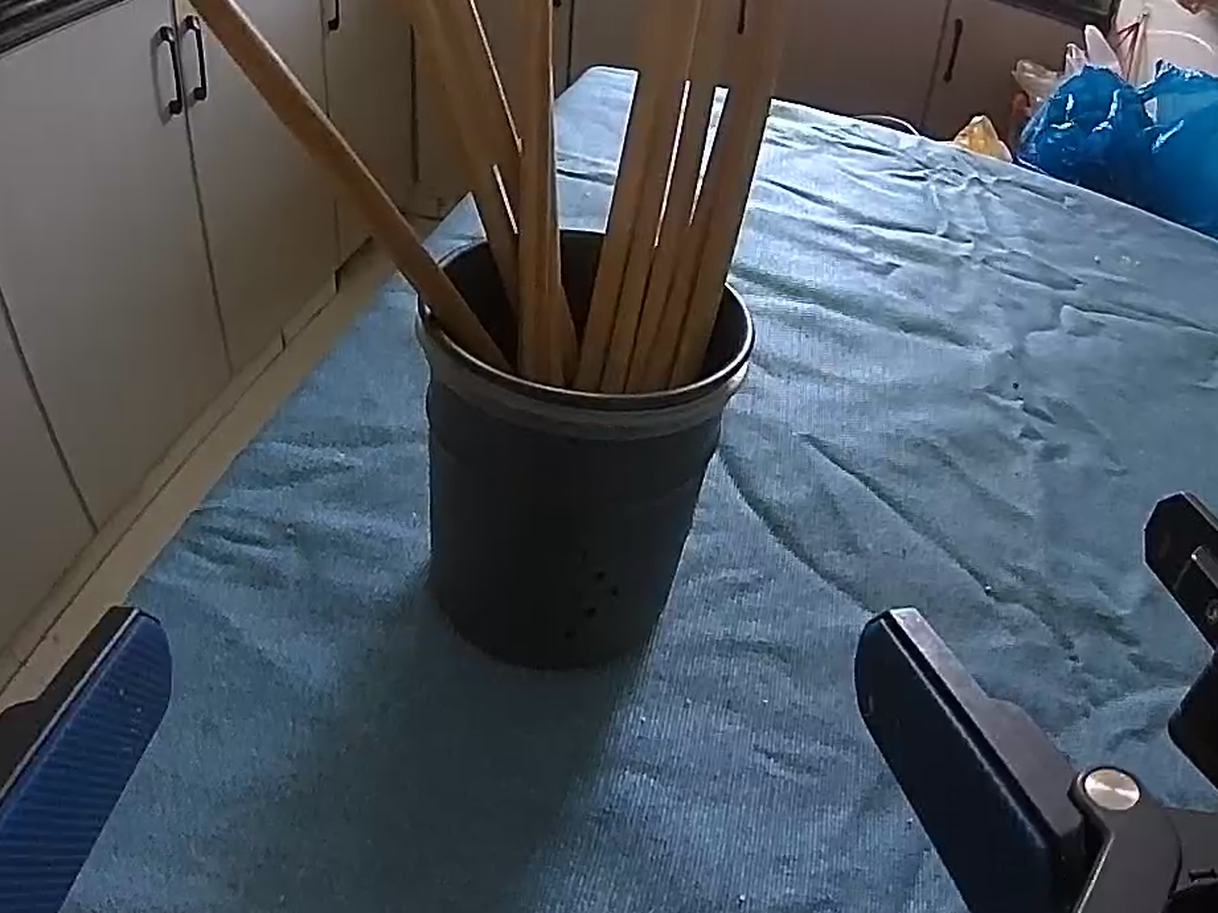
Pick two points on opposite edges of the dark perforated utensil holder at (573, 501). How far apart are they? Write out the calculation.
True size ≈ 6.8 cm
Edge pixels: (430, 489), (703, 476)
Size in the image = sqrt((703 - 430)^2 + (489 - 476)^2) = 273 px
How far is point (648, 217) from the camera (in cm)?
20.7
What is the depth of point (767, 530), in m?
0.270
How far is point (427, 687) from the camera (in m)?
0.216
